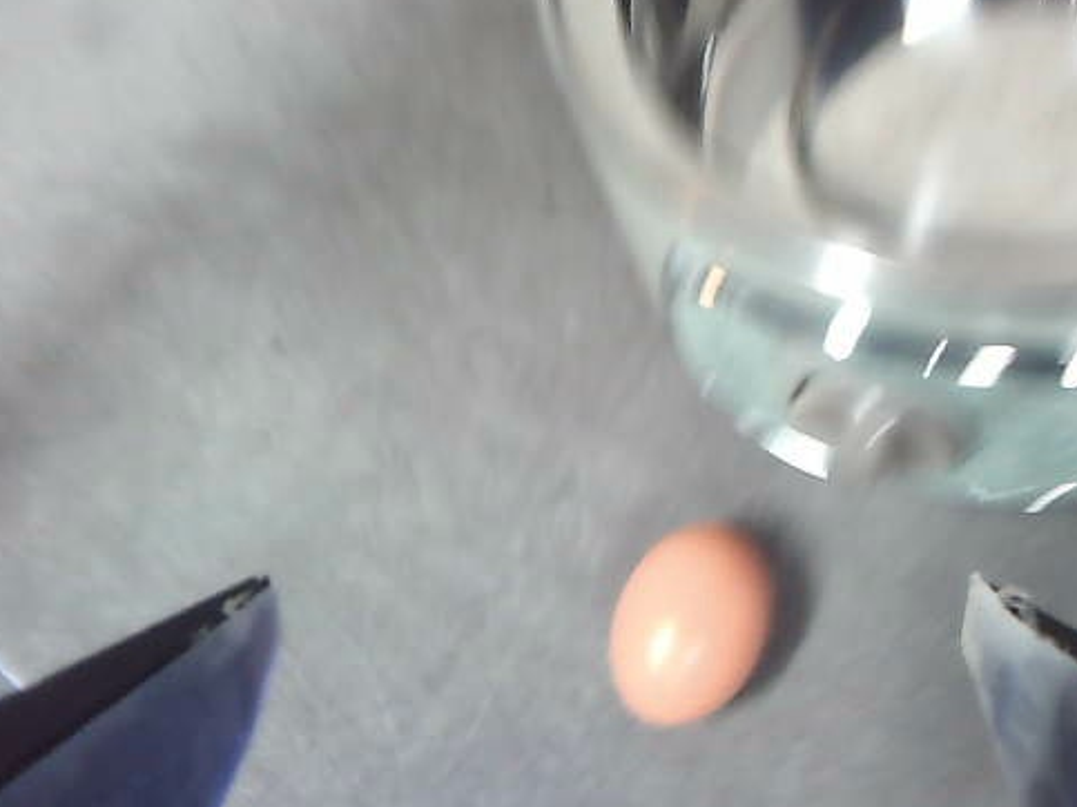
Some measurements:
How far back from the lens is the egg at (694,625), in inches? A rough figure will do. 11 in.
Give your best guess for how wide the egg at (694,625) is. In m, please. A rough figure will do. 0.05 m.
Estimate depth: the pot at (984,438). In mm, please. 224 mm.
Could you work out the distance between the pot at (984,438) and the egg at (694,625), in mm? 95 mm.
